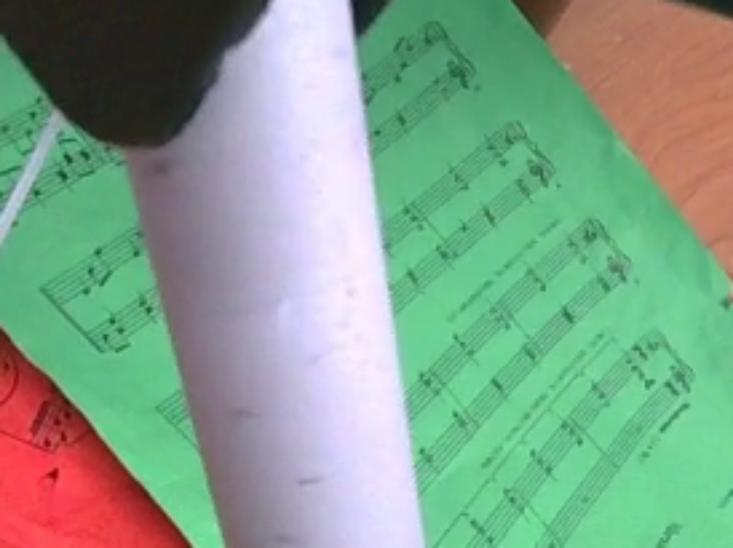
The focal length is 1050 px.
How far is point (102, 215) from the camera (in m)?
0.284
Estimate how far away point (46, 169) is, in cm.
28.2
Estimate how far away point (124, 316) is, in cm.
27.5
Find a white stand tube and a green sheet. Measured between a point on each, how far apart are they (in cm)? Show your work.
White stand tube: pixel (260, 199), depth ≈ 5.7 cm
Green sheet: pixel (627, 450), depth ≈ 34.1 cm
Offset in the image plane ≈ 9.7 cm
Depth offset = 34.1 − 5.7 = 28.4 cm
Distance = √(offset in the image plane² + depth offset²) = √(9.7² + 28.4²) = 30.0 cm
